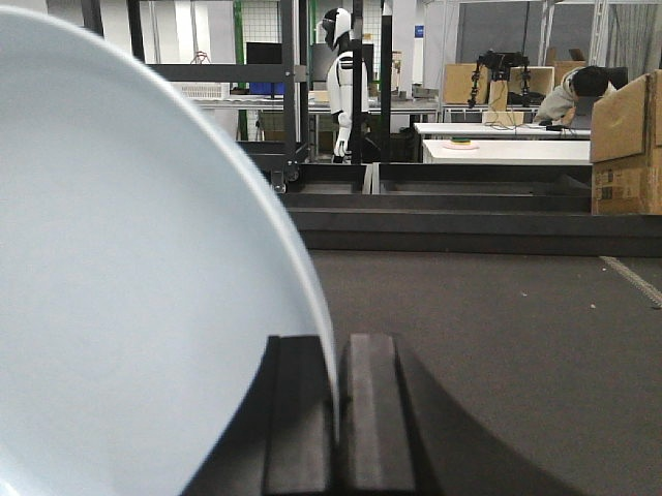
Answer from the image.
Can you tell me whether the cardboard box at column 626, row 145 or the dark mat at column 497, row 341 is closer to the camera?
dark mat
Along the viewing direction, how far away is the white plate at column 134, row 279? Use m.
0.141
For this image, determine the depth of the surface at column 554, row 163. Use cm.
190.5
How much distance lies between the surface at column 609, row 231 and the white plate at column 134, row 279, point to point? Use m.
0.977
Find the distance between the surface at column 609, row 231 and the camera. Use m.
0.940
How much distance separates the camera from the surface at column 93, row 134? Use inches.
5.3
